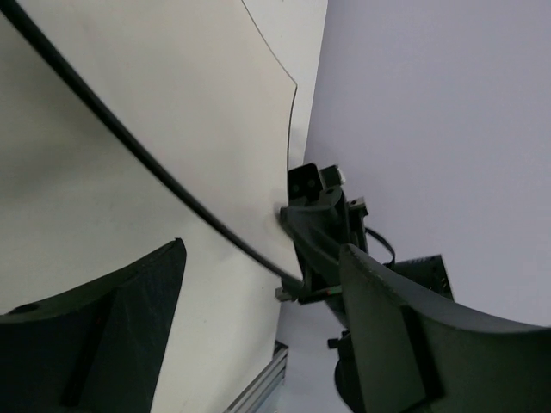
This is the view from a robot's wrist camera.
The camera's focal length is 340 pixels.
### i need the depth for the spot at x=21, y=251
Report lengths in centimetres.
19 centimetres

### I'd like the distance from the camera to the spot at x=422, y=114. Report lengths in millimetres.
445 millimetres

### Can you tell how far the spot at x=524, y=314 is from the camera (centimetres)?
43 centimetres

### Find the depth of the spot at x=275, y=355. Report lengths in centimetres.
61 centimetres

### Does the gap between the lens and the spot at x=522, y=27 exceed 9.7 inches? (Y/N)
Y

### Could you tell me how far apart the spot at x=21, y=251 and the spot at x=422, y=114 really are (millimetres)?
451 millimetres

